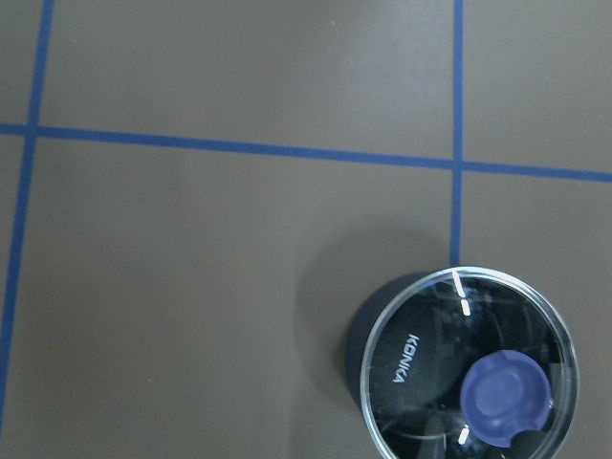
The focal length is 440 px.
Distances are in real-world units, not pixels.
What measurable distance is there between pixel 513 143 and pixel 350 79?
0.583 ft

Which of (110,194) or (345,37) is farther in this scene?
(345,37)

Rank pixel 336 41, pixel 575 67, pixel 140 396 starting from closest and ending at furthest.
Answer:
1. pixel 140 396
2. pixel 336 41
3. pixel 575 67

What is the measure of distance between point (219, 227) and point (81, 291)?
0.435 ft

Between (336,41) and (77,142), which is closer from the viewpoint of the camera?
(77,142)

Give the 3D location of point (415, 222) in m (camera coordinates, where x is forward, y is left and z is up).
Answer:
(0.433, -0.107, 0.009)

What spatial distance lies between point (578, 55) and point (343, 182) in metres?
0.289

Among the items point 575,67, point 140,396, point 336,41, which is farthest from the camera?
point 575,67

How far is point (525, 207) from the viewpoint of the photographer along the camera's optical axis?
447 millimetres

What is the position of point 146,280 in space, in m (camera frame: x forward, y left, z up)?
(0.400, 0.143, -0.044)

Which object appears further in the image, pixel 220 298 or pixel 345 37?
pixel 345 37

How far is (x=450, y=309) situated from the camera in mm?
400

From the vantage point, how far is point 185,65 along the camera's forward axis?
419 millimetres

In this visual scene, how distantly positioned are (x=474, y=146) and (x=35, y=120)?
0.416m

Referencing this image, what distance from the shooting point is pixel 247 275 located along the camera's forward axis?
410 mm

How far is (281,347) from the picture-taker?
0.408 metres

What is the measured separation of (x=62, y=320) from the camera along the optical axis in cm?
38.9

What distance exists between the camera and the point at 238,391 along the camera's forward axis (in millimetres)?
401

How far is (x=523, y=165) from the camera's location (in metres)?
0.450

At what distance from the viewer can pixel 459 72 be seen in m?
0.449

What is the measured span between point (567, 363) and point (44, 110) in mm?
501

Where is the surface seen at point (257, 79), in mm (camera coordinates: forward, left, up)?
(425, 46, 145)

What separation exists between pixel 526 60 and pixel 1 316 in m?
0.558
